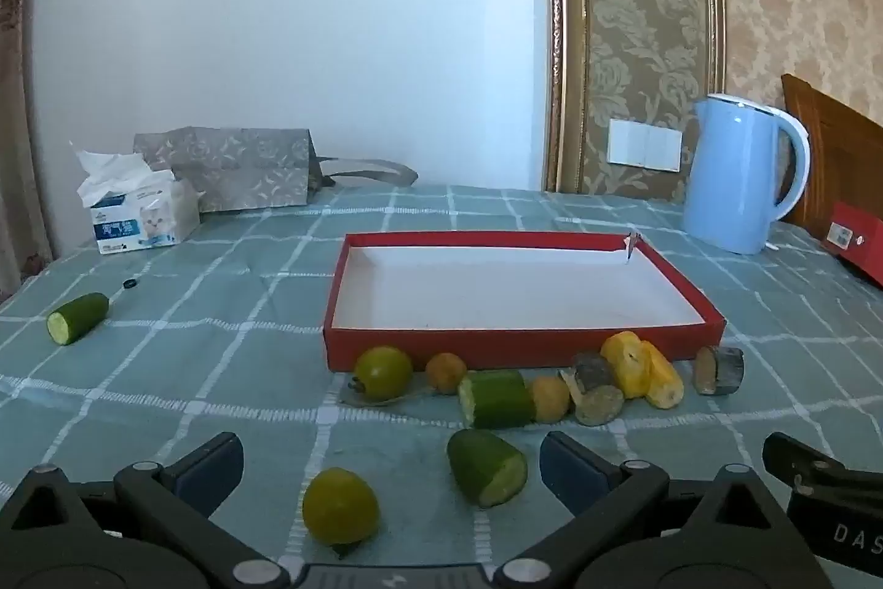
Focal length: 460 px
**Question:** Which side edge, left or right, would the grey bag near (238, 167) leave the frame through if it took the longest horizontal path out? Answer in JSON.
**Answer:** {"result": "right"}

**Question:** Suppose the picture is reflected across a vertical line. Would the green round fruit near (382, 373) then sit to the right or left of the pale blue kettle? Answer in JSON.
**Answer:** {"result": "right"}

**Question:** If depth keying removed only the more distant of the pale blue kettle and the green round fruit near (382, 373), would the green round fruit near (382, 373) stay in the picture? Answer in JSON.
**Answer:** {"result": "yes"}

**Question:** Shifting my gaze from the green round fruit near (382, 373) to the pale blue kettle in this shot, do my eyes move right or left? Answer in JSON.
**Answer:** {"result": "right"}

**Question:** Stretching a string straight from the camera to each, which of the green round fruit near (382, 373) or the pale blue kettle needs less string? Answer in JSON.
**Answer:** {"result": "the green round fruit"}

